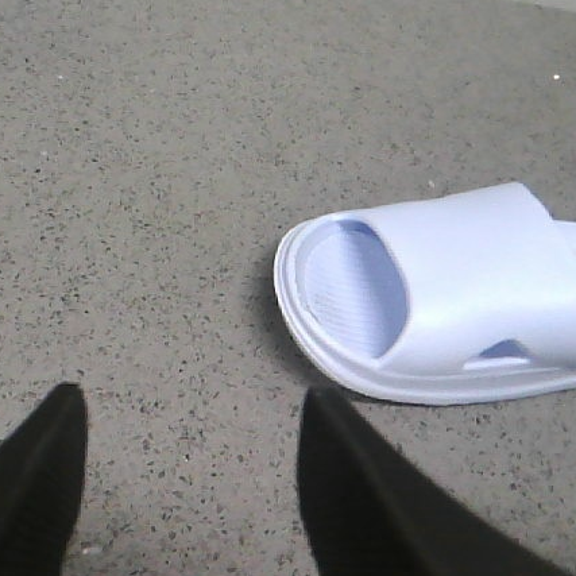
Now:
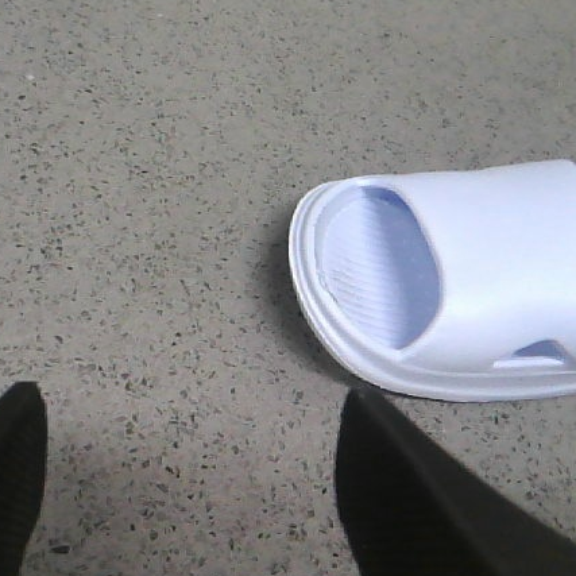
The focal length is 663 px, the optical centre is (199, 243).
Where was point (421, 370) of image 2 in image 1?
[400, 376]
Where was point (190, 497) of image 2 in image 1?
[203, 501]
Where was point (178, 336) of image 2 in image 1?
[184, 363]
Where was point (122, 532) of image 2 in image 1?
[144, 533]
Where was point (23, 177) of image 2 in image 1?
[42, 238]
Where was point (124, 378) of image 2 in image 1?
[139, 402]
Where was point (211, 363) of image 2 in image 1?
[214, 385]
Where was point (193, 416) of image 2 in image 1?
[201, 431]
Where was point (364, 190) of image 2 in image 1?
[340, 224]
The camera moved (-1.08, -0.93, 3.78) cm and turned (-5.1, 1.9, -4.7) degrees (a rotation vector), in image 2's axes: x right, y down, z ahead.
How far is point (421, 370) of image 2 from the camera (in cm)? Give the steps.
Same point in image 1: (400, 376)
Lens distortion: small
Corrected for the turn = (400, 376) rotated by (5.1, -1.9, 4.7) degrees = (365, 329)
Disparity in x = 365 - 421 = -56 px
Pixels from centre = 365 - 199 = 166 px
Depth = (focal length * move right - pixels from centre * move ahead) / disparity = (663 * (-1.08) - 166 * 3.78) / (-56) = (-716.04 - 627.48) / (-56) = -1343.52 / (-56) = 24.0 cm
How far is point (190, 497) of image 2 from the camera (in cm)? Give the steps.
Same point in image 1: (203, 501)
Lens distortion: small
Corrected for the turn = (203, 501) rotated by (5.1, -1.9, 4.7) degrees = (163, 434)
Disparity in y = 434 - 497 = -63 px
Pixels from centre = 434 - 243 = 191 px
Depth = (focal length * move down - pixels from centre * move ahead) / disparity = (663 * (-0.93) - 191 * 3.78) / (-63) = (-616.59 - 721.98) / (-63) = -1338.57 / (-63) = 21.2 cm
